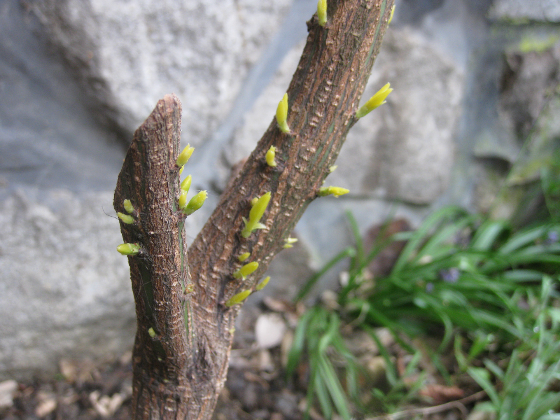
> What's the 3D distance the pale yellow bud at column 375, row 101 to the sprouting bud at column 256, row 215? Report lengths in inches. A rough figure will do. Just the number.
3
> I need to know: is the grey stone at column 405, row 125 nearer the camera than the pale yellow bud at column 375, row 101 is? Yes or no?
no
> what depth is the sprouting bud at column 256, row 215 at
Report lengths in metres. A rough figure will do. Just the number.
0.20
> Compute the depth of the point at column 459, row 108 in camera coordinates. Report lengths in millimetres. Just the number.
511
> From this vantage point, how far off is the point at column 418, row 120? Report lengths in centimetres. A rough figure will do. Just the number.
49
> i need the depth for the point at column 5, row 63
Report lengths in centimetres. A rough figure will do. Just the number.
32
